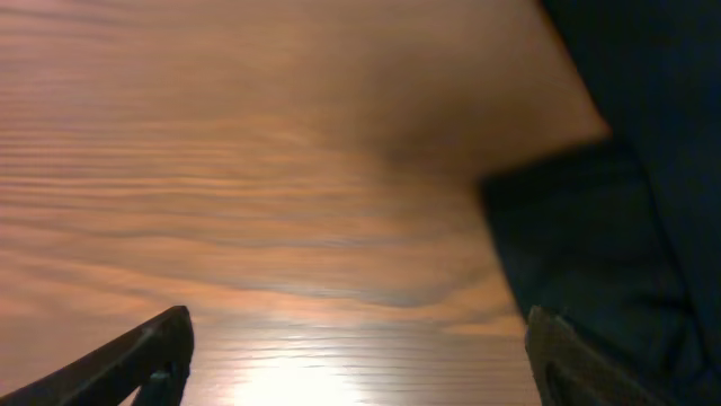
<question>left shift needed to align gripper with the black garment seen at column 604, row 215?</question>
<answer>nope</answer>
<question>In gripper-forward terms, how far away is the black garment seen at column 604, row 215 from the tips? No need to be exact.</question>
<answer>4 inches</answer>
